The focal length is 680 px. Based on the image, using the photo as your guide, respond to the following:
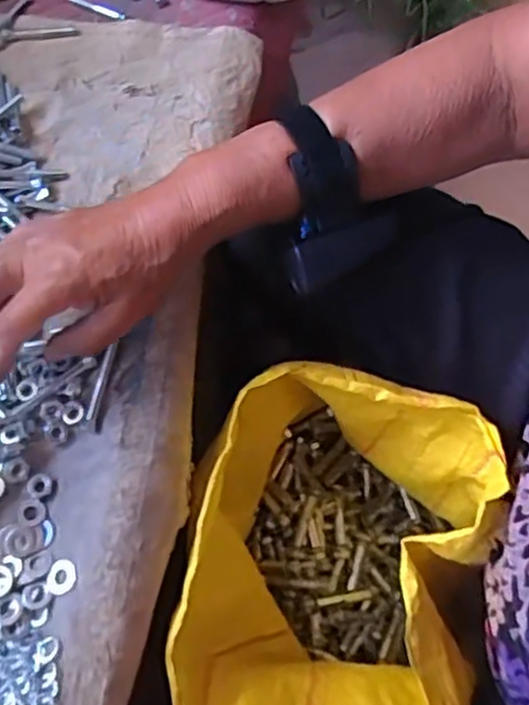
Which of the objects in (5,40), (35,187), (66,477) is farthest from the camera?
(5,40)

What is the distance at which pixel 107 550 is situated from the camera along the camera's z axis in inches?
16.13

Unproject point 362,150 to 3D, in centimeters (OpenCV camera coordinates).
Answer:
(5.5, -11.5, 36.9)

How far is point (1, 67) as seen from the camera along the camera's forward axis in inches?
20.78

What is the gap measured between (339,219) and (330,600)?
35.0 cm

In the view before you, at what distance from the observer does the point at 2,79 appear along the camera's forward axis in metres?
0.52

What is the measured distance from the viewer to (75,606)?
0.40 meters

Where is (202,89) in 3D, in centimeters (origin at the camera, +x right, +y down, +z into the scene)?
(-5.0, -20.9, 50.8)

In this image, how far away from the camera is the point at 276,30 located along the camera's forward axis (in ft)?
1.83

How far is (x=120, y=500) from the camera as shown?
41.7 centimetres

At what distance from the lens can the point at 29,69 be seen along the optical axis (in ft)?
1.73

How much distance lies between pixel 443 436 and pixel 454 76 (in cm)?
24.9

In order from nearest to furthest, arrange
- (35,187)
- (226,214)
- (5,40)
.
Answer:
(226,214)
(35,187)
(5,40)

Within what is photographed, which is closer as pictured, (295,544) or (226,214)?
(226,214)

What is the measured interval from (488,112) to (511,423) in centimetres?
20.5

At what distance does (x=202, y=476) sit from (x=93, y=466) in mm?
74

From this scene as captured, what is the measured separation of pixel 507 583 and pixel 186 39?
0.45 m

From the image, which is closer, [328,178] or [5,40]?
[328,178]

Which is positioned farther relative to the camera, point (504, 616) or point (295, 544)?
point (295, 544)

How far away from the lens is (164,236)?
1.186 ft

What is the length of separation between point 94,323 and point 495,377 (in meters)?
0.26

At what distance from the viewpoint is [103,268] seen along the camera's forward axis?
354mm

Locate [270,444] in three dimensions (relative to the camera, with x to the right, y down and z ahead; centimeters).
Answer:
(0.4, 6.9, 57.8)
